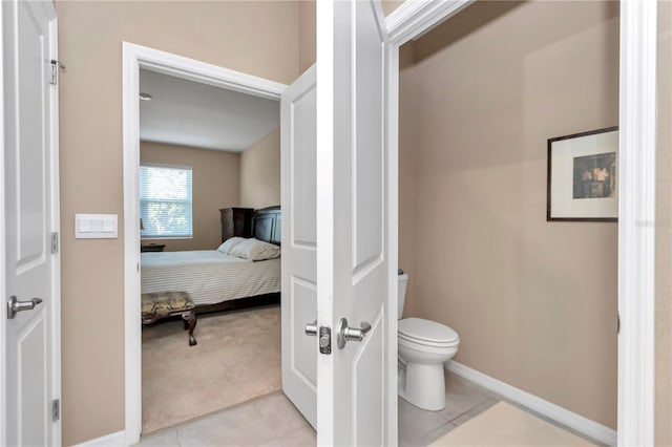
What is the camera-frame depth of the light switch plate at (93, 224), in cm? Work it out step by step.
Opposite edges: (74, 226), (118, 226)
True size across the line of sight ≈ 21.0 cm
Apparent size = 118 − 74 = 44 px
Focal length ≈ 310 px
Distance = focal length × true size ÷ apparent size = 310 × 21.0 ÷ 44 = 148.0 cm
